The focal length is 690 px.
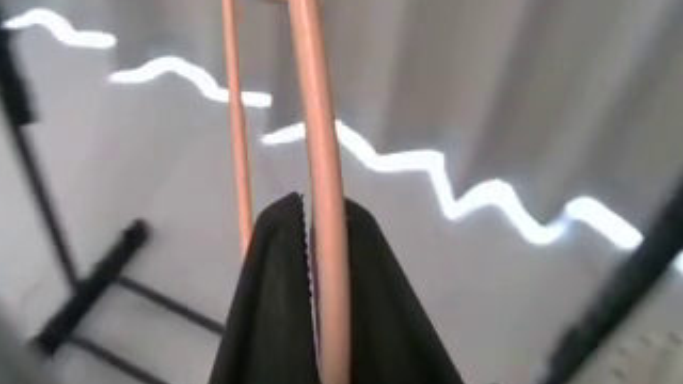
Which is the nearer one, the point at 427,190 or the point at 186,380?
the point at 186,380

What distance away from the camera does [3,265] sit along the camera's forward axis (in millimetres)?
1292

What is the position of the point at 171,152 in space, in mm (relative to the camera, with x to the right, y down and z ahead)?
(-375, -86, 1510)

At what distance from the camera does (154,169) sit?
1.479m

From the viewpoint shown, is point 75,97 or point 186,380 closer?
point 186,380

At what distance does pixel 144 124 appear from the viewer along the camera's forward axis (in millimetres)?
1554

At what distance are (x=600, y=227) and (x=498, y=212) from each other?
0.196 meters

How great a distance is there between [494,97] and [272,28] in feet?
1.511

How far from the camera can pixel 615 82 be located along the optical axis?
1217 millimetres

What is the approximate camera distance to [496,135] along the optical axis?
1.387 m

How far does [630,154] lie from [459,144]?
1.004ft

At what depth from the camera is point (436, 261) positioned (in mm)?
1399

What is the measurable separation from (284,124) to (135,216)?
39.2 centimetres

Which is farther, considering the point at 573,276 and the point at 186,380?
the point at 573,276

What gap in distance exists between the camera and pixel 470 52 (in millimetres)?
1308

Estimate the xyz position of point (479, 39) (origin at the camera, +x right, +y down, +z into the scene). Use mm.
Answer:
(238, -266, 1283)

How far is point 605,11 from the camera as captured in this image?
3.817 feet

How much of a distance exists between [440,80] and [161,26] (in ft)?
2.178

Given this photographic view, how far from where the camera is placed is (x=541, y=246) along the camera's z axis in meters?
1.436

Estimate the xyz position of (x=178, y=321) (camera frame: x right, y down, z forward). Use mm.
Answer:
(-302, 239, 1249)

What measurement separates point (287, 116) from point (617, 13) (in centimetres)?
67.7
